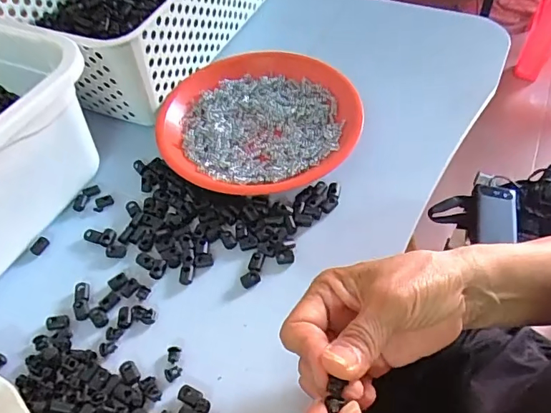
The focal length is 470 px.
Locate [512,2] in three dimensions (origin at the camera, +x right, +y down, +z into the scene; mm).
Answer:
(827, -715, 1638)

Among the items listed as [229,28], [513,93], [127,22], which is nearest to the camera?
[127,22]

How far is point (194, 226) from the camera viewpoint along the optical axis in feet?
1.32

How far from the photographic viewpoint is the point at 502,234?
2.714ft

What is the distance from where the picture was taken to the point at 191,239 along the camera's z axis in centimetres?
39.4

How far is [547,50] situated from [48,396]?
1550 mm

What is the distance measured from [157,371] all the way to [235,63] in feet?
1.06

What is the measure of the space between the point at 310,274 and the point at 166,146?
0.599ft

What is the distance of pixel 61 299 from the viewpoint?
1.208 feet

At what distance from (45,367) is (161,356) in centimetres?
8.0

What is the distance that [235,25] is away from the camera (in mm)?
563

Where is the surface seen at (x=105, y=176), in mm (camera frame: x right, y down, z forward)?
(-163, -29, 450)

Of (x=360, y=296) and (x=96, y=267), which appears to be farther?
(x=96, y=267)

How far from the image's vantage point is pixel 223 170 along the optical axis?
0.43 m

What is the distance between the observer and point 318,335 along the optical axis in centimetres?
26.1

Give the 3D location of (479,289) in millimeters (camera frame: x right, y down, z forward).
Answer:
(124, 50, 285)

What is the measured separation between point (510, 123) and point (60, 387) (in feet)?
4.35

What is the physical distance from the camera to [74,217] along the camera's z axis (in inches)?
16.56

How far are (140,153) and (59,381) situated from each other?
22.2 cm

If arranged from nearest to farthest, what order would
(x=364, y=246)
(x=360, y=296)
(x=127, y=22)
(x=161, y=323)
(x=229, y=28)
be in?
1. (x=360, y=296)
2. (x=161, y=323)
3. (x=364, y=246)
4. (x=127, y=22)
5. (x=229, y=28)

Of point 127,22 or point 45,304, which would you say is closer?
point 45,304

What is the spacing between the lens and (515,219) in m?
0.82

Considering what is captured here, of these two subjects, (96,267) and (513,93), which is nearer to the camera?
(96,267)
